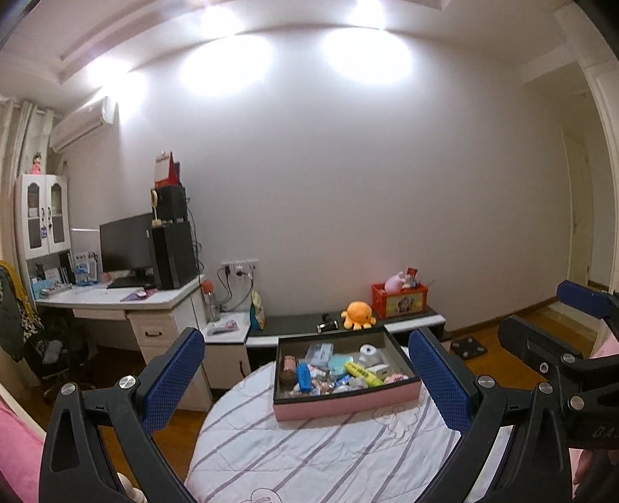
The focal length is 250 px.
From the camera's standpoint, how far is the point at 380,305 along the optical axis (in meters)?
1.456

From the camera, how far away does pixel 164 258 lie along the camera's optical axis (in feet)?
3.856

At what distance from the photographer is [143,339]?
3.369 feet

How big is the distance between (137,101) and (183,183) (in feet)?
2.985

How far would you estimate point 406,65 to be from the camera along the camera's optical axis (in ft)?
4.554

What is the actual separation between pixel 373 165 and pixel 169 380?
1.614 metres

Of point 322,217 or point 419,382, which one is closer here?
point 419,382

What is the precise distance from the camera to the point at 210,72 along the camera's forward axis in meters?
1.337

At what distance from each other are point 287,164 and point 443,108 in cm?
128.4

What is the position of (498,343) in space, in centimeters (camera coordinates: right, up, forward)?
(151.6, -71.9, 144.1)

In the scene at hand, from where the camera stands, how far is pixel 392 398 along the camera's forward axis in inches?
15.05

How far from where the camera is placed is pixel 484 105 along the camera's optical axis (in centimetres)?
144.6

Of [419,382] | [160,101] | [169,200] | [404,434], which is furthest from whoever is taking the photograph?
[160,101]

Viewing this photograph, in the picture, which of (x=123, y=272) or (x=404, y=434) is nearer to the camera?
(x=404, y=434)

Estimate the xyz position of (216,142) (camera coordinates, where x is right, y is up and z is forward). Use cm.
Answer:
(-60.1, 71.2, 142.4)

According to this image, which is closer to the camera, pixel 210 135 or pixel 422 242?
pixel 210 135

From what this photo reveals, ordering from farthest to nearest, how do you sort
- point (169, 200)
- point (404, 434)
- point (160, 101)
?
point (160, 101) → point (169, 200) → point (404, 434)

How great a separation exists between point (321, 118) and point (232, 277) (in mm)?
1181

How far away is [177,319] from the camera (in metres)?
1.069

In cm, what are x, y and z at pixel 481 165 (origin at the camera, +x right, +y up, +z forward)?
(136.6, 68.8, 152.5)

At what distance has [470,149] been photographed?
1.504 m

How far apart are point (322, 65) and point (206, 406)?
91.60 inches

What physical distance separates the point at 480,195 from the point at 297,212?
1417 millimetres
